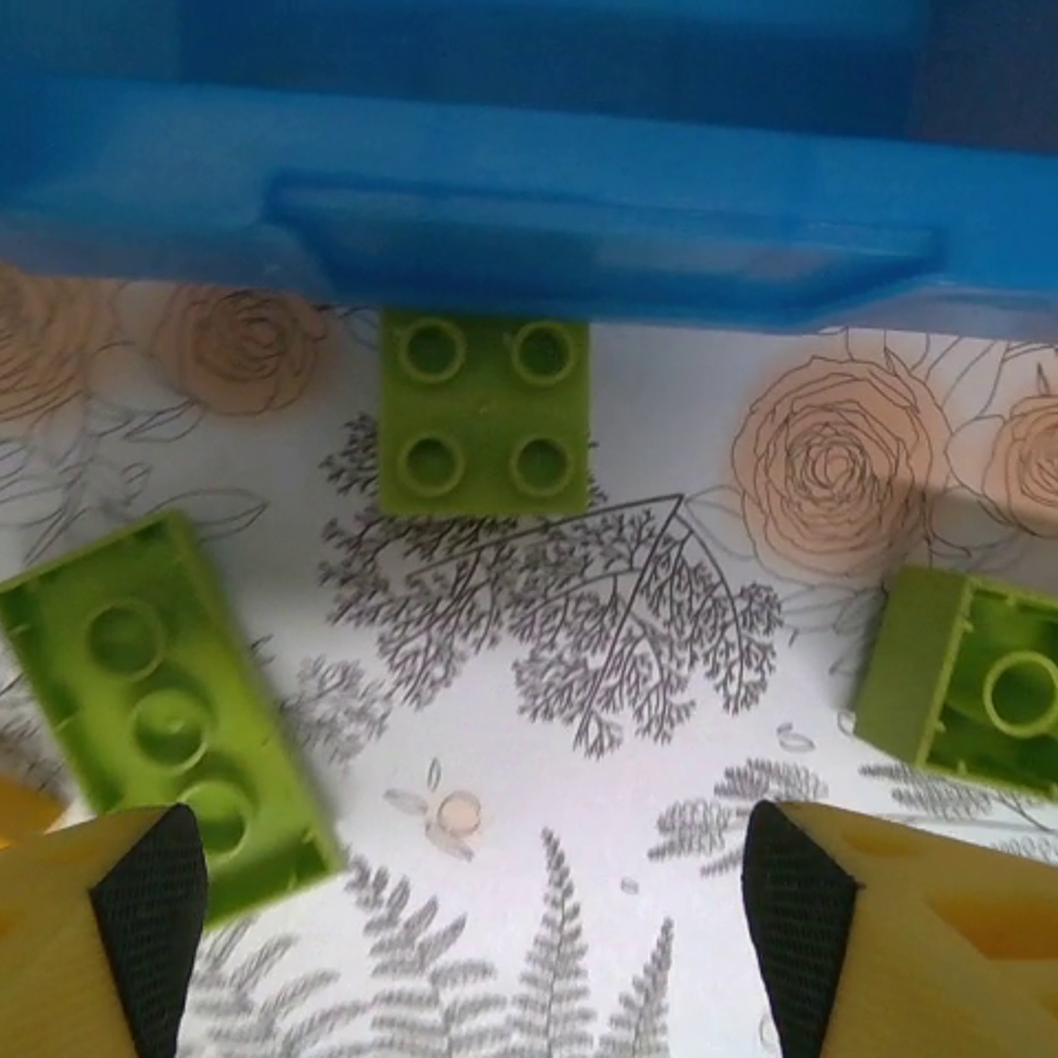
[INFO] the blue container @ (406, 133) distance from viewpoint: 0.09 meters
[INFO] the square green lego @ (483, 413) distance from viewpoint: 0.13 meters
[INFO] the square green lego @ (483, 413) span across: 0.03 meters
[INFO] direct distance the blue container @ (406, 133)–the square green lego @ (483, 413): 0.05 meters
